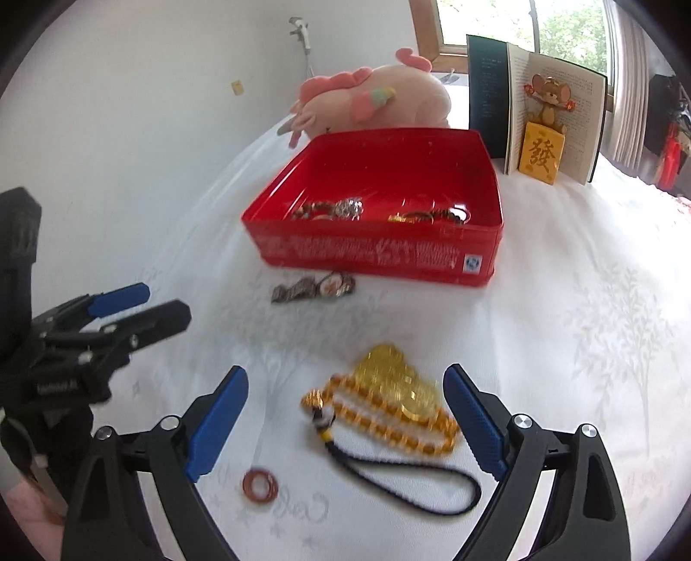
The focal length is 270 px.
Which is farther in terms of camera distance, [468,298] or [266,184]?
[266,184]

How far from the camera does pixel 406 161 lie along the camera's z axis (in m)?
0.363

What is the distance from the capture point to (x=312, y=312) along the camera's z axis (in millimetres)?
245

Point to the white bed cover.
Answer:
[583,345]

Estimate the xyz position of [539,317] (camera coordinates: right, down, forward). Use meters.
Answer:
(0.169, 0.021, 0.185)

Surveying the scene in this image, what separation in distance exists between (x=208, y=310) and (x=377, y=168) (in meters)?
0.320

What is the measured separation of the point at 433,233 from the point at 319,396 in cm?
15.2

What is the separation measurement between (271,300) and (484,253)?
0.205 meters

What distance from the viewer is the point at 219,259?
33.6 centimetres

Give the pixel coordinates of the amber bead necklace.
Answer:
(389, 410)

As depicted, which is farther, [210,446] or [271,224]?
[271,224]

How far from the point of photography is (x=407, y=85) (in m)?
0.330

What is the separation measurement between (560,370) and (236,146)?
1615 millimetres

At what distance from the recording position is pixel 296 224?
228 millimetres

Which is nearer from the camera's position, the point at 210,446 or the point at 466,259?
the point at 210,446

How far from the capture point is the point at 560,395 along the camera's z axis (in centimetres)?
14.1

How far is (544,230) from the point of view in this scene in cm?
24.0

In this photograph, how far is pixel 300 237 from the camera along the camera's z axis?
240 millimetres

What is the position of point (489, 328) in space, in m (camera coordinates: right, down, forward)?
(0.119, 0.028, 0.194)

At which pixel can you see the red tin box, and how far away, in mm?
(376,255), 230 mm
